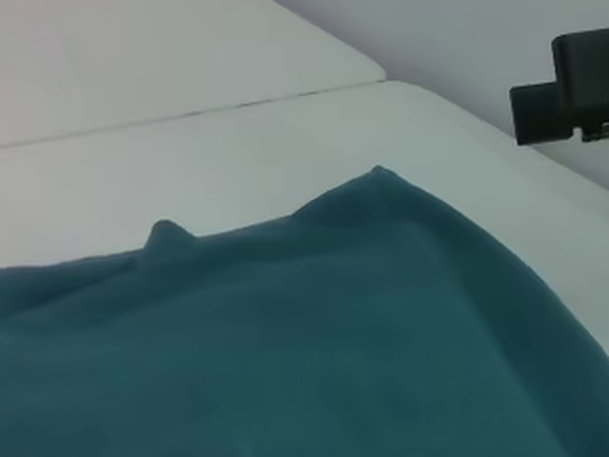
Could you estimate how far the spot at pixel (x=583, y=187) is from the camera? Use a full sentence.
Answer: The distance from the camera to the spot at pixel (x=583, y=187) is 27.6 in.
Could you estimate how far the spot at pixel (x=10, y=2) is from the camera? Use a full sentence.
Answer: The distance from the camera to the spot at pixel (x=10, y=2) is 24.2 in.
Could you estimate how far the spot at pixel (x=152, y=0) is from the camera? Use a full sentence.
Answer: The distance from the camera to the spot at pixel (x=152, y=0) is 27.7 in.
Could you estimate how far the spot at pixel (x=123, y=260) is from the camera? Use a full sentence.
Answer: The distance from the camera to the spot at pixel (x=123, y=260) is 15.0 in.
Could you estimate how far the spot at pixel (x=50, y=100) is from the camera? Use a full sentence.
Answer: The distance from the camera to the spot at pixel (x=50, y=100) is 20.7 in.
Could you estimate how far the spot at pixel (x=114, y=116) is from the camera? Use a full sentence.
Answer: The distance from the camera to the spot at pixel (x=114, y=116) is 21.1 in.
